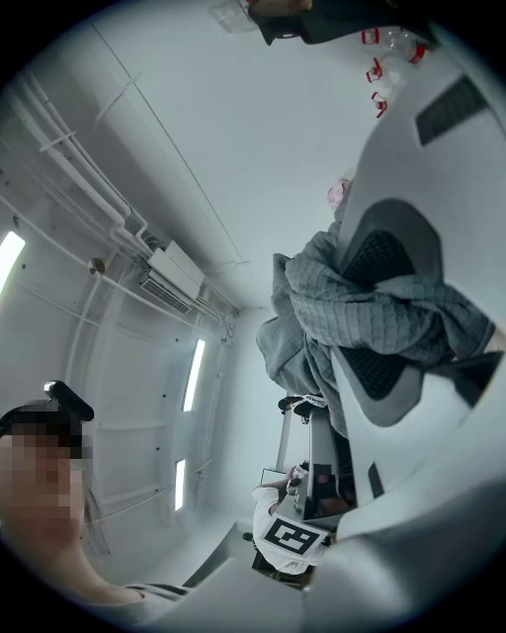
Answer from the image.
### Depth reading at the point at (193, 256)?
Approx. 2.48 meters.

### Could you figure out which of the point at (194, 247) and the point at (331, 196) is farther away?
The point at (194, 247).

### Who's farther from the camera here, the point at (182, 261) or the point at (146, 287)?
The point at (182, 261).

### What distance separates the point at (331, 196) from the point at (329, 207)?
Approx. 0.26 meters.

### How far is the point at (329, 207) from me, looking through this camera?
Approx. 1.32 meters.

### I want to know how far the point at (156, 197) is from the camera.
Approx. 1.39 meters.

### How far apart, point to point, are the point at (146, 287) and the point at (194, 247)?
Approx. 1.03 meters.

